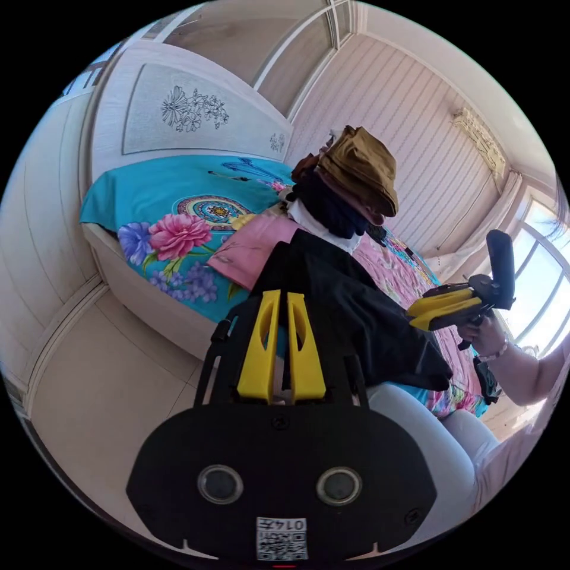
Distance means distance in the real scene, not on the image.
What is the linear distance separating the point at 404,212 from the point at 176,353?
9.030ft

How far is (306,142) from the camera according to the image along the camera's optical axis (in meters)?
1.514

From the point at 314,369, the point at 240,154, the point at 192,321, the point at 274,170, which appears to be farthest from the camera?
the point at 274,170

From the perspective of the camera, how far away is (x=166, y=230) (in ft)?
0.905

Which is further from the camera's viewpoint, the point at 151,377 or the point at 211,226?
the point at 151,377

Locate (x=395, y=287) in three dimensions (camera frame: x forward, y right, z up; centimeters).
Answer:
(57.9, 42.2, 1.1)

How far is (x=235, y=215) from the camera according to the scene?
40.3 centimetres

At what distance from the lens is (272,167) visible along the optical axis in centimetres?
122.2

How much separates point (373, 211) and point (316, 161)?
22.9 centimetres

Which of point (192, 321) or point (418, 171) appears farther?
point (418, 171)

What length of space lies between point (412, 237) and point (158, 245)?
2768mm

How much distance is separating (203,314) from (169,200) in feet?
1.037

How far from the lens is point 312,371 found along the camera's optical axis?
6.8cm

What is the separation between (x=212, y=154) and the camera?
0.697 m

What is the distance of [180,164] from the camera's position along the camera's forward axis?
0.467 meters

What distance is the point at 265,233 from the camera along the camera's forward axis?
14.36 inches

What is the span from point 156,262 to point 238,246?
16.4 centimetres

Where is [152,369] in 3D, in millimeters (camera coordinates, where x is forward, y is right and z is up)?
(536, -589, -340)

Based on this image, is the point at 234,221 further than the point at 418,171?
No

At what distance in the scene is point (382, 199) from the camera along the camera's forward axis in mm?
362

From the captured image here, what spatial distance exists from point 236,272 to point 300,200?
0.311 m

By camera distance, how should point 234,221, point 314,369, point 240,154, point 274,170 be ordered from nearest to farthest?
point 314,369
point 234,221
point 240,154
point 274,170

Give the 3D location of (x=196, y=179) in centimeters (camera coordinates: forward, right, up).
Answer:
(45.3, -31.7, 38.4)
